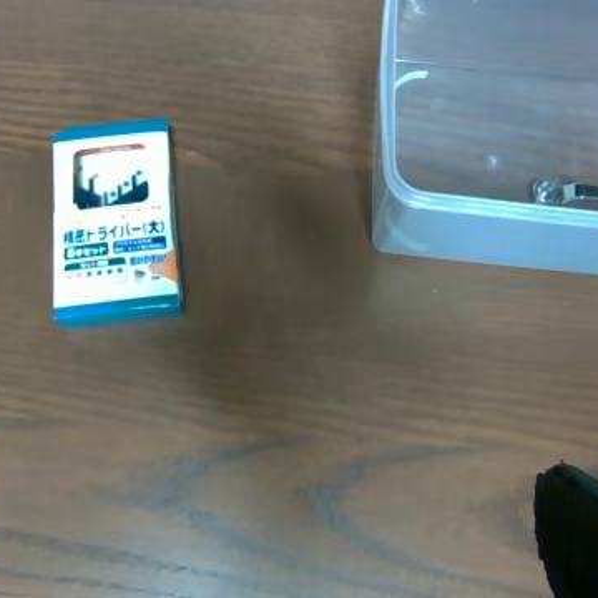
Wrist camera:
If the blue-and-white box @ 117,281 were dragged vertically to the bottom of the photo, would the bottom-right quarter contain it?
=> no
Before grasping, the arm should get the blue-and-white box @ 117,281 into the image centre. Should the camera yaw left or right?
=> left
